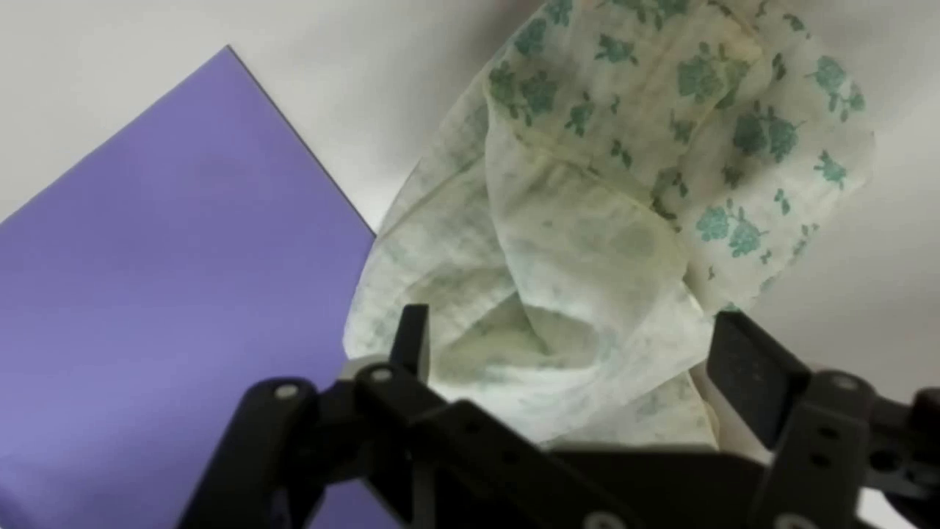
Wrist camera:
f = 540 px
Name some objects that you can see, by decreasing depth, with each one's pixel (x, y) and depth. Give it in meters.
- purple folder: [202, 253]; 0.229 m
- white floral cloth: [620, 176]; 0.183 m

